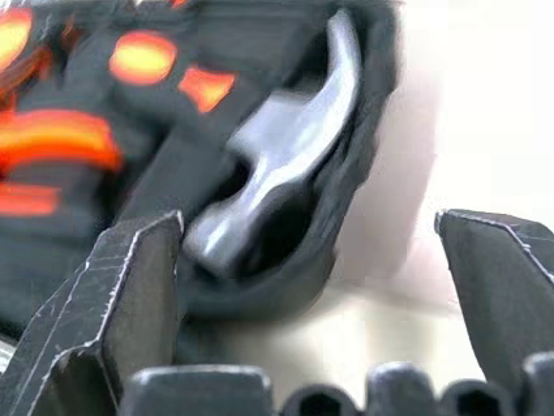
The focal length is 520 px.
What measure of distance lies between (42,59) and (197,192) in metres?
0.13

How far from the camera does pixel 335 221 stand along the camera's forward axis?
0.479 ft

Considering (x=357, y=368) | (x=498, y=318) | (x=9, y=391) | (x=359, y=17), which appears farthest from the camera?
(x=359, y=17)

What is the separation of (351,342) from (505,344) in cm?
7.6

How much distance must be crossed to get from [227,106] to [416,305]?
9.2 cm

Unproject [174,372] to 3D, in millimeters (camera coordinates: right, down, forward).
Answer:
(-11, 18, 55)

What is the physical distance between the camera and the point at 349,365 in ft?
0.48

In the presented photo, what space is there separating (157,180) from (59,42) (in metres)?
0.12

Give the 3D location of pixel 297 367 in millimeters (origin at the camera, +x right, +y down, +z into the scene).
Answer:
(6, 47, 151)

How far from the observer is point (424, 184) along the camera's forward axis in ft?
0.59

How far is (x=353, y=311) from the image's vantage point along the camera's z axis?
158mm

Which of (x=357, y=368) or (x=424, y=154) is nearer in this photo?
(x=357, y=368)

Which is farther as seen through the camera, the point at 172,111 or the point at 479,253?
the point at 172,111

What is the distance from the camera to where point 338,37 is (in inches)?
7.04

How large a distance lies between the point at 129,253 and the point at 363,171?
9.7 cm

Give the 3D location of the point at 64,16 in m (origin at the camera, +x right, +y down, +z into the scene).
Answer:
(-0.104, -0.094, 0.251)

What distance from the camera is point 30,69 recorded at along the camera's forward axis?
0.24 m

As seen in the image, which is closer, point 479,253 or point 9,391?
point 9,391

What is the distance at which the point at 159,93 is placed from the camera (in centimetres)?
19.3

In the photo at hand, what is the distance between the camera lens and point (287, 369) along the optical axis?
0.497 feet

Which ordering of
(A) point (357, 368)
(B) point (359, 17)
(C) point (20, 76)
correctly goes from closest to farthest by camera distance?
1. (A) point (357, 368)
2. (B) point (359, 17)
3. (C) point (20, 76)

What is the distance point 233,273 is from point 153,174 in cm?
4.9

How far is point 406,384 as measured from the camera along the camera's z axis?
0.177 feet
